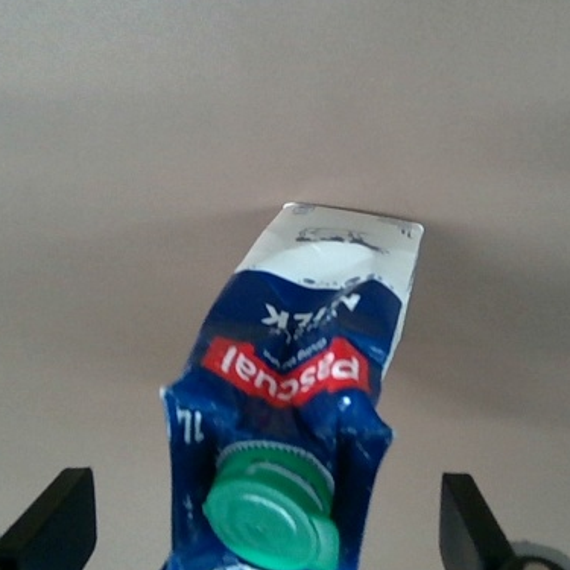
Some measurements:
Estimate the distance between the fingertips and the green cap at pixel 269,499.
3.4 cm
